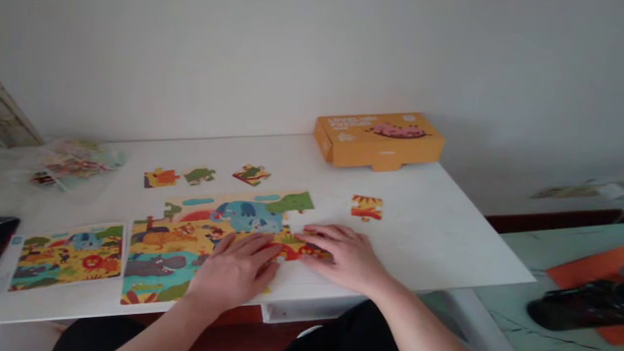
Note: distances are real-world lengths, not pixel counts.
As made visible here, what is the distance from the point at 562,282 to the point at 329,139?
70.4 centimetres

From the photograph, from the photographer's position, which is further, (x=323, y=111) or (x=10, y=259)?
(x=323, y=111)

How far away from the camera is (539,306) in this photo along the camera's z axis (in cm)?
74.8

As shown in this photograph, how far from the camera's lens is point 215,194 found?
0.551m

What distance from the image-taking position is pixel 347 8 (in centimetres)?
71.5

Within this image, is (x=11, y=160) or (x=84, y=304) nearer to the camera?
(x=84, y=304)

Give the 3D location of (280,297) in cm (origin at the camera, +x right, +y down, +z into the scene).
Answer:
(-4.4, 22.6, 42.5)

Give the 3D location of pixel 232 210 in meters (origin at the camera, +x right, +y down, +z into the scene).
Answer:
(-0.140, 0.082, 0.529)

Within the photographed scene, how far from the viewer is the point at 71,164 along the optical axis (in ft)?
1.675

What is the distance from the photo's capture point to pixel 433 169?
0.693 m

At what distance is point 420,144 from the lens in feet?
2.257

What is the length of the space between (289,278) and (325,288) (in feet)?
0.182

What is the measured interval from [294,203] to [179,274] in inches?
9.77

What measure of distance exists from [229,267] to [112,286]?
0.583ft

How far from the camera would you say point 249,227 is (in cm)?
50.4

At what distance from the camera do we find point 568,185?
4.297 ft

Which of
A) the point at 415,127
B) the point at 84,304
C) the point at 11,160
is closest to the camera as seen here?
the point at 84,304

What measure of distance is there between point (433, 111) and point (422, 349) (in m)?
0.740

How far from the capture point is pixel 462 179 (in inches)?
45.28

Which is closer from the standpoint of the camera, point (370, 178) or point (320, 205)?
point (320, 205)

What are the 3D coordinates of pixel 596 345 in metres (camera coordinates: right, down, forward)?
(0.562, 0.460, 0.744)

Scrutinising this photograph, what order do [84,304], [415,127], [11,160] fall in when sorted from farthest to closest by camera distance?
[415,127] → [11,160] → [84,304]

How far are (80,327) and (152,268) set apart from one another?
30.8 centimetres
